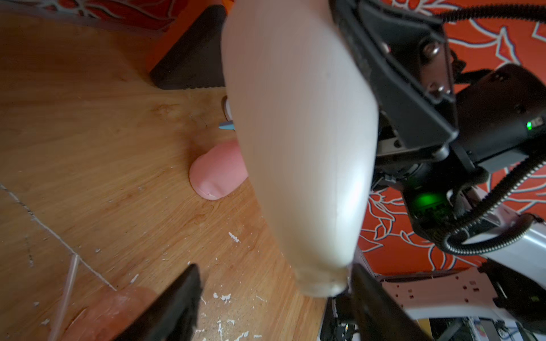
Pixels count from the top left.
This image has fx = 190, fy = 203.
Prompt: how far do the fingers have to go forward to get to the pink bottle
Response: 210 mm forward.

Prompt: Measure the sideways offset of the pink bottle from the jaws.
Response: Maybe 93 mm left.

